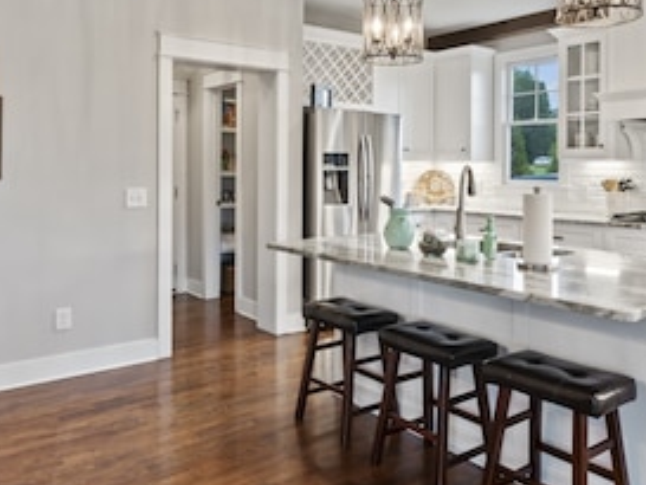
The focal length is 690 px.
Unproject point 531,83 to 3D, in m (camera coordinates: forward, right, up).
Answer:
(5.95, 1.88, 1.43)

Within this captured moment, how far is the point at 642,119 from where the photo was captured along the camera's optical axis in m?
4.60

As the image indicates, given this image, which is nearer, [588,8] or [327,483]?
[588,8]

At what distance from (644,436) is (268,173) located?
3444mm

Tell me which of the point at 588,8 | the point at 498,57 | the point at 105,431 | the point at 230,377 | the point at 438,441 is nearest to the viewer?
the point at 588,8

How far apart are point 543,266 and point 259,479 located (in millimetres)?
1427

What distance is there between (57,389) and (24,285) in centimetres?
62

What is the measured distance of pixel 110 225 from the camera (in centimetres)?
443

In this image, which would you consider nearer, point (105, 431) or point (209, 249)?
point (105, 431)

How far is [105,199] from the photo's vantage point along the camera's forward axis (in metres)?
4.40

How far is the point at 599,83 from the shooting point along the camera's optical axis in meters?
4.86

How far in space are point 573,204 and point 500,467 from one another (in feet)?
11.5

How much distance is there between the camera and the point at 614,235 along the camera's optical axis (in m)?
4.50

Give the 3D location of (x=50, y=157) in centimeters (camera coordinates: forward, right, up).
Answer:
(419, -155, 51)

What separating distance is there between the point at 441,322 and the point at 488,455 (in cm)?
78

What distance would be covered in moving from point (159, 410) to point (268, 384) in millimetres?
638

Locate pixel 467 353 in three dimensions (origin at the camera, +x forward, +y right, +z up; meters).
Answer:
(2.61, 0.56, -0.42)

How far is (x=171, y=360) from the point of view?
4.62 m

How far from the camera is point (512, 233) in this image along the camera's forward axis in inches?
218

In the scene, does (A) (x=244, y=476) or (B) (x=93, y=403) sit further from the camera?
(B) (x=93, y=403)

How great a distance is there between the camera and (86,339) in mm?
4406

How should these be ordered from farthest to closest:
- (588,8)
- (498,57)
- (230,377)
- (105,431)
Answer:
(498,57) > (230,377) > (105,431) > (588,8)

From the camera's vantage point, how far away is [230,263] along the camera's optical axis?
6.87m
